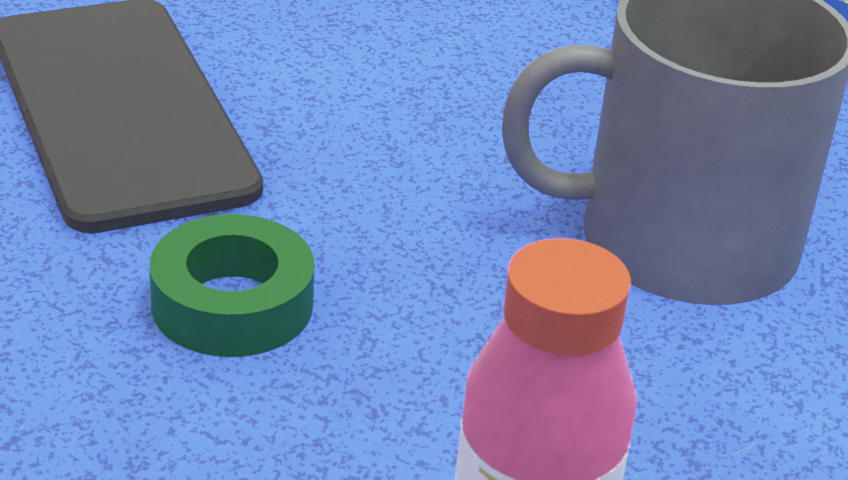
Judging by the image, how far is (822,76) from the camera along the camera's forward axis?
0.54 metres

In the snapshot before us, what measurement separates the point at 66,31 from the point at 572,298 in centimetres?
38.2

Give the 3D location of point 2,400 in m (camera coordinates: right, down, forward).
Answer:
(-0.137, 0.052, 0.524)

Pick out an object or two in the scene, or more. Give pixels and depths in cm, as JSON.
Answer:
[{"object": "bottle", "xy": [553, 372], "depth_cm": 39.3}]

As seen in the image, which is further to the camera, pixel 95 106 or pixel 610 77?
pixel 95 106

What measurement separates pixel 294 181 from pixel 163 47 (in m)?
0.10

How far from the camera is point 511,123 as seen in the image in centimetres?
58.3

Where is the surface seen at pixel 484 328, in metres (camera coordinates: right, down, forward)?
(0.021, 0.031, 0.570)

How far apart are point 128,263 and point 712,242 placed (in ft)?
0.69

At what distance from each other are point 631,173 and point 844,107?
0.18m

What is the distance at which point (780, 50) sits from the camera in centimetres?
60.7

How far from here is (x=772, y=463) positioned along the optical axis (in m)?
0.53

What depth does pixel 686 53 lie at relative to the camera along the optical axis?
61.9cm

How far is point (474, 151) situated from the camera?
2.169ft

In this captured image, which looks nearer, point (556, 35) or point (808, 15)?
point (808, 15)

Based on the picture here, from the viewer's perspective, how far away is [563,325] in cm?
38.4

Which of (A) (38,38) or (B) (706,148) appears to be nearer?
(B) (706,148)

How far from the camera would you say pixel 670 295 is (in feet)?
1.94
